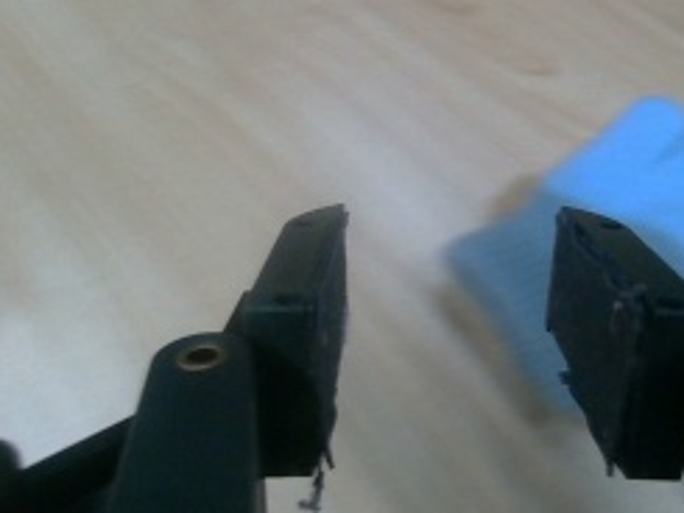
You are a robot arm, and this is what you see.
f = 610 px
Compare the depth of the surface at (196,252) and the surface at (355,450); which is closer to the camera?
The surface at (355,450)

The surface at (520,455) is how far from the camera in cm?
15.9 centimetres

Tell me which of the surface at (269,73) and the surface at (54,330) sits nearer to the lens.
The surface at (54,330)

